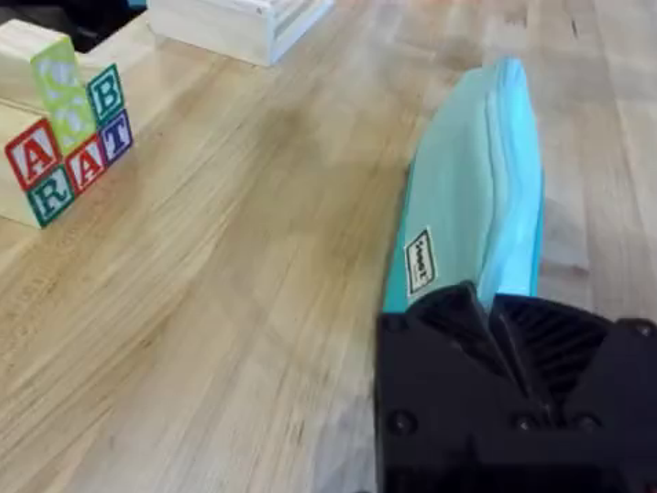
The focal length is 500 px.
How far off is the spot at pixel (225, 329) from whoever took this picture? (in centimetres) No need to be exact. Its depth is about 26 centimetres.
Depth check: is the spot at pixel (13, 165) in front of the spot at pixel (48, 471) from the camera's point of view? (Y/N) N
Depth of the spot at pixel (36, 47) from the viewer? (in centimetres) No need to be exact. It's 26 centimetres away.
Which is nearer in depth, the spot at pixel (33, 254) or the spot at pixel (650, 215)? Should be the spot at pixel (33, 254).
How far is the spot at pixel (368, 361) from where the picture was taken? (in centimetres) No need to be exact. The depth is 26 centimetres.
